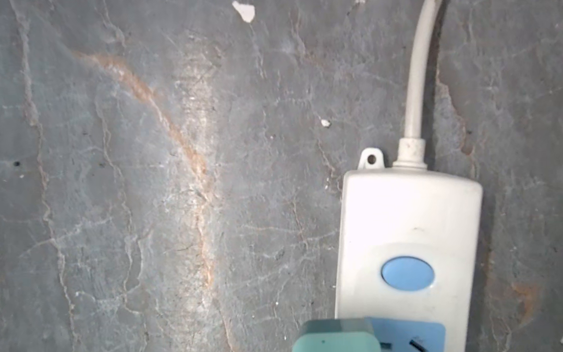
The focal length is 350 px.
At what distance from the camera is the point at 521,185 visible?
14.0 centimetres

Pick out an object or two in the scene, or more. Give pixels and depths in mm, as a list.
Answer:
- strip (413, 215): 123 mm

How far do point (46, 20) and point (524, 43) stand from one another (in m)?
0.21

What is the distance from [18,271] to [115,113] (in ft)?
0.29

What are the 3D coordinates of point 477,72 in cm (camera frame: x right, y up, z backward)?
(8.4, 4.1, -14.5)

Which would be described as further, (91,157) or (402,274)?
(91,157)

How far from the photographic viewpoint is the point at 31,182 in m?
0.19

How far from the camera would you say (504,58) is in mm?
142

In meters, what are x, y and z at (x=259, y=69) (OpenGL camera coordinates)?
(-0.008, 0.043, -0.164)

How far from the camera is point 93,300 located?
0.18 metres

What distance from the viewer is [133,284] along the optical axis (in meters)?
0.18

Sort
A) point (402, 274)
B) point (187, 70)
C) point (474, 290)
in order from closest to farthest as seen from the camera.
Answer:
point (402, 274) < point (474, 290) < point (187, 70)

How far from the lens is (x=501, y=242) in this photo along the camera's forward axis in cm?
14.2

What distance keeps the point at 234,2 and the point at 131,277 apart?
0.418ft

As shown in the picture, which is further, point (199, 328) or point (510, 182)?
point (199, 328)

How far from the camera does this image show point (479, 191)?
4.68 inches

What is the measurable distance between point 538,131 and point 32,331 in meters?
0.26

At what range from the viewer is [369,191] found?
126 mm
